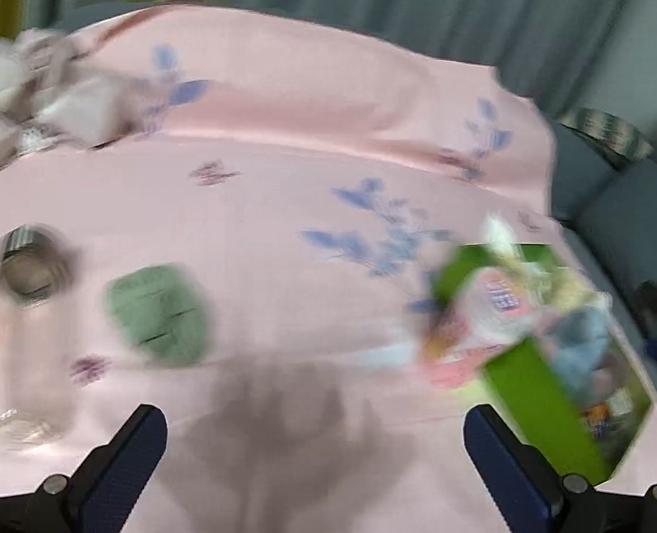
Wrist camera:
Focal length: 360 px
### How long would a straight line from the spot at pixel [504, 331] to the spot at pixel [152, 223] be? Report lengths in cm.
Roughly 34.1cm.

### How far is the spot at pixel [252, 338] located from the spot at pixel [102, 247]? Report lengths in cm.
Roughly 17.7cm.

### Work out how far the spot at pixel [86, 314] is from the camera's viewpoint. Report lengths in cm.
Roughly 24.6cm.

